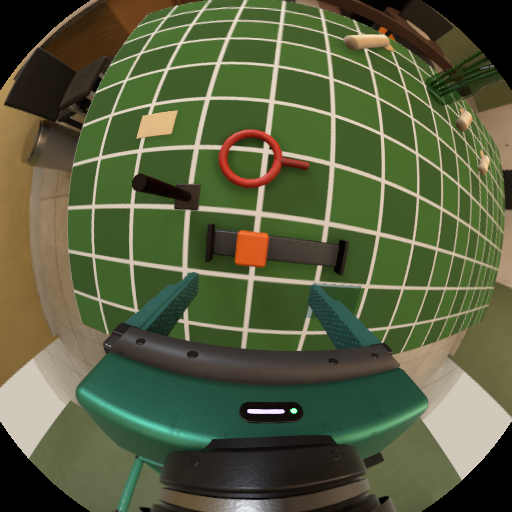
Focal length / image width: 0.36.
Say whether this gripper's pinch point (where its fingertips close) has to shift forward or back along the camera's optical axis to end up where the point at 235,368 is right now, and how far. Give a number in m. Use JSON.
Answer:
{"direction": "back", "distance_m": 0.146}

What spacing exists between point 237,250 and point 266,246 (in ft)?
0.150

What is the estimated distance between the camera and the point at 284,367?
2.43 inches

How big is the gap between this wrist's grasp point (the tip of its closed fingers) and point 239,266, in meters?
0.142

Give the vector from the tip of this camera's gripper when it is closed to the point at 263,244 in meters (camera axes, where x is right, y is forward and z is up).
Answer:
(0.013, 0.080, 0.055)

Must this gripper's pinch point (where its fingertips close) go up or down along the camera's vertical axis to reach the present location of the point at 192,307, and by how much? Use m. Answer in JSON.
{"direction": "down", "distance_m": 0.070}

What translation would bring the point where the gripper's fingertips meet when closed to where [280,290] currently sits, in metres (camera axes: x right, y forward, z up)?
(0.050, 0.149, -0.030)

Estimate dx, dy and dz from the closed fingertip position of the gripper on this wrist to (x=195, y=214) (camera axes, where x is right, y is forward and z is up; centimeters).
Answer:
(-11.0, 11.5, 11.4)

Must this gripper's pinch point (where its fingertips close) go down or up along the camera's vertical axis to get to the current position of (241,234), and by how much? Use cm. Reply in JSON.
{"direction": "up", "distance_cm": 7.1}

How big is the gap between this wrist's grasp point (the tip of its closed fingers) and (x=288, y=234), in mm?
161

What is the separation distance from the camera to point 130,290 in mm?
348

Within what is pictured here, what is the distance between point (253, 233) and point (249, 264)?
0.049 metres

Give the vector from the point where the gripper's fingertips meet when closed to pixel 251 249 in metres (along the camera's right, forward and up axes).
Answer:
(-0.005, 0.081, 0.048)

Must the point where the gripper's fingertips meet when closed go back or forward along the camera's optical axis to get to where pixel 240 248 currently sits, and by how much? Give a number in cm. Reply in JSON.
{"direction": "forward", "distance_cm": 8.0}

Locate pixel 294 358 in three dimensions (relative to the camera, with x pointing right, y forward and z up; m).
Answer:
(0.016, 0.067, -0.043)

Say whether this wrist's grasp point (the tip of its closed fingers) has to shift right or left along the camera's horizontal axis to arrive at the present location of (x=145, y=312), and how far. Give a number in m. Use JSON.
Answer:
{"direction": "left", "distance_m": 0.070}

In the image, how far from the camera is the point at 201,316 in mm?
362

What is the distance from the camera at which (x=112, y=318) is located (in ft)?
1.192

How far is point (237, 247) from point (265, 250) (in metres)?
0.044

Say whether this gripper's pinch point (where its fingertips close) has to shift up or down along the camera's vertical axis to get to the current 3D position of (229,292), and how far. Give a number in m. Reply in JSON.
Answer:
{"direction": "down", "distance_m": 0.034}
